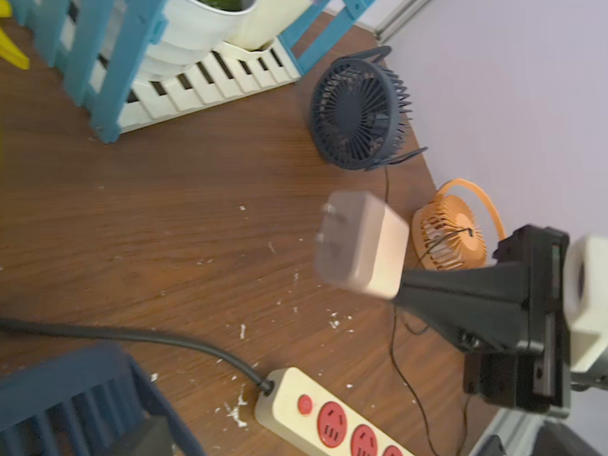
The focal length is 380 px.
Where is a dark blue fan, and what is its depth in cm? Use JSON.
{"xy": [361, 95], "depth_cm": 48.4}
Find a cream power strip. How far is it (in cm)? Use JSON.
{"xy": [300, 411], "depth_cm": 34.3}
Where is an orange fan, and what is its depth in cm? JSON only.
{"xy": [448, 250], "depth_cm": 59.6}
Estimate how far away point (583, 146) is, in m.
0.64
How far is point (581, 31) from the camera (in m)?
0.62
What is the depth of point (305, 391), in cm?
35.6
